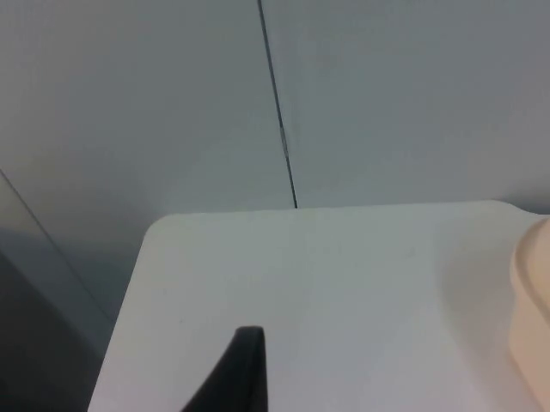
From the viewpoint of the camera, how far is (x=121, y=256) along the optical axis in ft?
2.84

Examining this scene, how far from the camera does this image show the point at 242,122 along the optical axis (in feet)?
2.13

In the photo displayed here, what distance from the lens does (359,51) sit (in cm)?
56.6

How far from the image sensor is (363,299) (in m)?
0.63

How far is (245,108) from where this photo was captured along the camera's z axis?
2.079ft

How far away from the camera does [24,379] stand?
3.588 ft

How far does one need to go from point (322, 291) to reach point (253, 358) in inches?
21.84

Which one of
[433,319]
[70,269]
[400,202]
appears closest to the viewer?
[433,319]

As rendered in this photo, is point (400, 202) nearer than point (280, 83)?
No

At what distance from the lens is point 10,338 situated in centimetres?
101.4

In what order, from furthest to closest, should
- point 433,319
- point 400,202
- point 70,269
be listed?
point 70,269 → point 400,202 → point 433,319

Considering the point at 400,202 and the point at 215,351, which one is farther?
the point at 400,202

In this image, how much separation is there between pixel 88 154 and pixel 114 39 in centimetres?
18.5

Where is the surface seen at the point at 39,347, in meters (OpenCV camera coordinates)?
(-0.471, 0.261, 1.052)

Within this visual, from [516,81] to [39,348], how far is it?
965 millimetres

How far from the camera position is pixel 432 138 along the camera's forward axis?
64.4cm

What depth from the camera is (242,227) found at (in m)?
0.74

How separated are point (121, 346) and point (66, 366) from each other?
56.8 centimetres

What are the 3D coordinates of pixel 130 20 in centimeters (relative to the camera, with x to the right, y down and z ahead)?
(-15.6, -20.7, 56.1)

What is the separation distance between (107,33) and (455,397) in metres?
0.53

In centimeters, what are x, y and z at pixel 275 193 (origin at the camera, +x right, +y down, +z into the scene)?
(-0.4, -3.1, 73.6)

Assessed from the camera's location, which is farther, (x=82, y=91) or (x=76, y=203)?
(x=76, y=203)

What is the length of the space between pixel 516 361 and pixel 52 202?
649 mm
